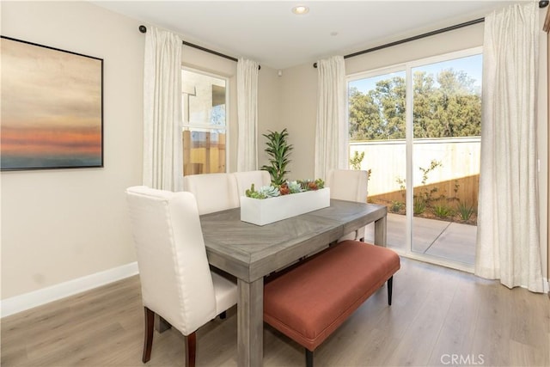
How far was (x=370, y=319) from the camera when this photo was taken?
205 centimetres

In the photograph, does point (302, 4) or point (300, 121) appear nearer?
point (302, 4)

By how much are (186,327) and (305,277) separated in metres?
0.73

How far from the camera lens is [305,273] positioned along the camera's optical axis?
1766mm

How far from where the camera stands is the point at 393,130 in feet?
11.2

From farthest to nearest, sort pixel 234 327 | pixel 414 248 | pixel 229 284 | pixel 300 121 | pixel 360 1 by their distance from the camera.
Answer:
pixel 300 121 → pixel 414 248 → pixel 360 1 → pixel 234 327 → pixel 229 284

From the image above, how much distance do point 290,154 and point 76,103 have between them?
2.84 m

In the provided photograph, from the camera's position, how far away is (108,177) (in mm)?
2688

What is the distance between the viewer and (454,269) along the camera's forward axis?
9.64 ft

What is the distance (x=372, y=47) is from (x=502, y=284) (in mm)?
2905

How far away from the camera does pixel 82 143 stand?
2457mm

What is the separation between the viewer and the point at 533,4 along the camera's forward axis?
7.82 feet

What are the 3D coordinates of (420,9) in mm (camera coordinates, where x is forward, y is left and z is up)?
(2645, -1398, 1674)

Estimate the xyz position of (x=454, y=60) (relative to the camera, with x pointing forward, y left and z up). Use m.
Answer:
(2.95, -1.92, 1.32)

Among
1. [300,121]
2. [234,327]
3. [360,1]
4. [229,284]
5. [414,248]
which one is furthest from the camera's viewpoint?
[300,121]

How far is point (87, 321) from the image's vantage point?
206cm

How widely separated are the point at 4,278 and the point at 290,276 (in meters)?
2.27

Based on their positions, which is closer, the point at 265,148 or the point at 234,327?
the point at 234,327

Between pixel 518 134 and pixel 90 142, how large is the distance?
3.87 metres

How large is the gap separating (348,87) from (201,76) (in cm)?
198

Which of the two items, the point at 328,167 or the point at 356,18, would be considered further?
the point at 328,167

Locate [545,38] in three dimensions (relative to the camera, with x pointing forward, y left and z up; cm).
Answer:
(241, -236, 127)

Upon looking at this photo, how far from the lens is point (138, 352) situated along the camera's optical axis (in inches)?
67.7
